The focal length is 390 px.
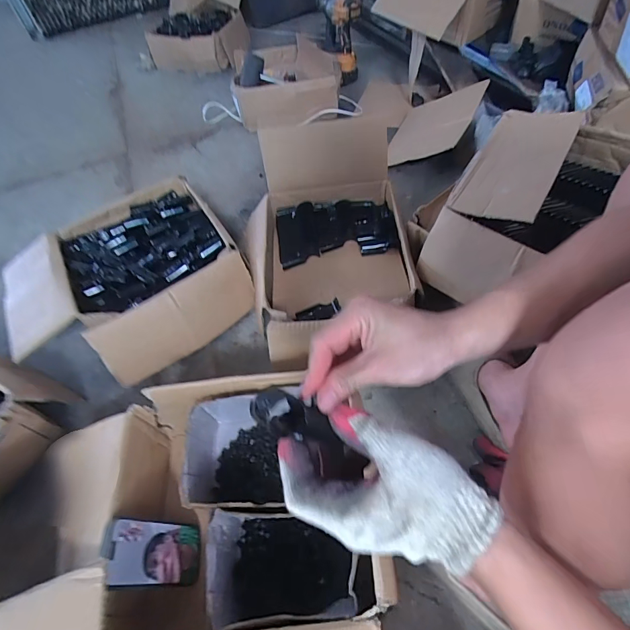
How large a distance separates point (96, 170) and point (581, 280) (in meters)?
1.410

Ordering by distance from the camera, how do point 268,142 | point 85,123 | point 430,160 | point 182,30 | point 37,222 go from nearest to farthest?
point 268,142
point 430,160
point 37,222
point 85,123
point 182,30

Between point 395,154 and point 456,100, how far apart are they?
0.714ft

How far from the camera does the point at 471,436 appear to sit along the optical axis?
66.2cm

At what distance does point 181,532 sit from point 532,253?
659 mm

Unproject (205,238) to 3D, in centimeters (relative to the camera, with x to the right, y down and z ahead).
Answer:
(-23.8, -17.1, 86.7)

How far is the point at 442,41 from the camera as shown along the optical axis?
1.082 metres

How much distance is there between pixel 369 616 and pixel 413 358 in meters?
0.307

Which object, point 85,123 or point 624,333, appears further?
point 85,123

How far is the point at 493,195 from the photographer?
2.027 ft

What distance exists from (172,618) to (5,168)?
149.3cm

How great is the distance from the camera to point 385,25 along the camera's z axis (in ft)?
4.963

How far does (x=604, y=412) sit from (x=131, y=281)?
772mm

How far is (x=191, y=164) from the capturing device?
1253mm

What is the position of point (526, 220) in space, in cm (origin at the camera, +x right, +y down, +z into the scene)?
(32.9, -14.7, 58.5)

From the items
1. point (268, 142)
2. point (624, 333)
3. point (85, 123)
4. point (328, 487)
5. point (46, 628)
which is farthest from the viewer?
point (85, 123)

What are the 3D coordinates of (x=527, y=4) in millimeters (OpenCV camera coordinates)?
(545, -796, 926)

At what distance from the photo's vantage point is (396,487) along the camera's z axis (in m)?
0.266

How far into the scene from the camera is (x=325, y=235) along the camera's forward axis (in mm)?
823

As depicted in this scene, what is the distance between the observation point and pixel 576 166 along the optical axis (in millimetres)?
696

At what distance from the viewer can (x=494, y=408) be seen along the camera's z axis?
59.7 centimetres

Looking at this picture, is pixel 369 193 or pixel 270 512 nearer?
pixel 270 512
